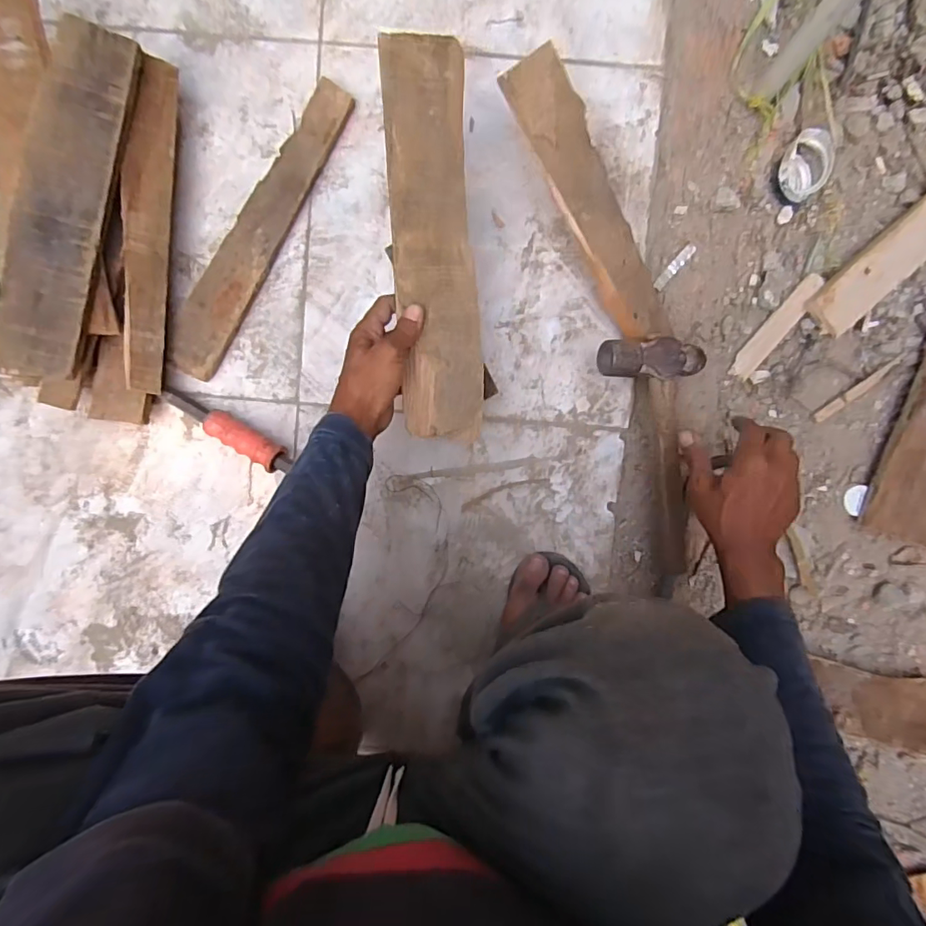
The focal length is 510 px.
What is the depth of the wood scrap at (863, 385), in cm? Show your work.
Edges: (813, 420), (902, 359)
Physical span ~ 13.5 cm
Span in pixels = sqrt((902 - 813)**2 + (420 - 359)**2) = 108 px
Distance = focal length * physical span / span in pixels = 510 * 13.5 / 108 = 63.8 cm
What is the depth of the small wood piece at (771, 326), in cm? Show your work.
Edges: (821, 275), (734, 377)
Physical span ~ 16.4 cm
Span in pixels = sqrt((821 - 734)**2 + (377 - 275)**2) = 134 px
Distance = focal length * physical span / span in pixels = 510 * 16.4 / 134 = 62.4 cm
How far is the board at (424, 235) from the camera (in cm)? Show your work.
Edges: (419, 34), (446, 438)
Physical span ~ 37.4 cm
Span in pixels = sqrt((446 - 419)**2 + (438 - 34)**2) = 405 px
Distance = focal length * physical span / span in pixels = 510 * 37.4 / 405 = 47.1 cm
